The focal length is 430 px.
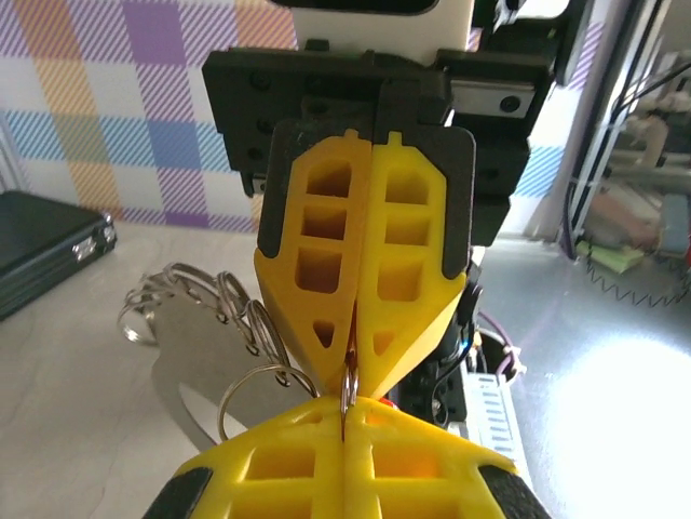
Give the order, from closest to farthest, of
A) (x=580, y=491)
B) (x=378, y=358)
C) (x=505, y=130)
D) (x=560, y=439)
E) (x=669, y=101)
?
1. (x=378, y=358)
2. (x=505, y=130)
3. (x=580, y=491)
4. (x=560, y=439)
5. (x=669, y=101)

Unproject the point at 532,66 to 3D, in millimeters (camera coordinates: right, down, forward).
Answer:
(56, -56, 121)

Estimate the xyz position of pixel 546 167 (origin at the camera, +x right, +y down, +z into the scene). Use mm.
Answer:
(339, -153, 688)

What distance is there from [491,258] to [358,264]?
64.5cm

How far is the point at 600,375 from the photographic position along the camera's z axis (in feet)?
1.61

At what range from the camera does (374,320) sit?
96mm

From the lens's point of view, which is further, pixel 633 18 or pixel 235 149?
pixel 633 18

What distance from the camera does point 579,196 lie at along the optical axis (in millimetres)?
683

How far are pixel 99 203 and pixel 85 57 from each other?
27.3 centimetres

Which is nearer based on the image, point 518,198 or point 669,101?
point 518,198

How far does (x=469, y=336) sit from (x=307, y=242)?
38.2 cm

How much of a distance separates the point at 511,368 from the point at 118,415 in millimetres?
433

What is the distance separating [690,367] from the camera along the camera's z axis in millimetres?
506

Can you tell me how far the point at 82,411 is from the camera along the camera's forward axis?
0.43 meters

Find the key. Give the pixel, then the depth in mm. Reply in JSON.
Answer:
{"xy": [349, 391], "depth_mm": 89}

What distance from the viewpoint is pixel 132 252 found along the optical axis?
2.204 feet

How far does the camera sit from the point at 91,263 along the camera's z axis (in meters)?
0.63

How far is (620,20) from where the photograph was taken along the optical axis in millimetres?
569
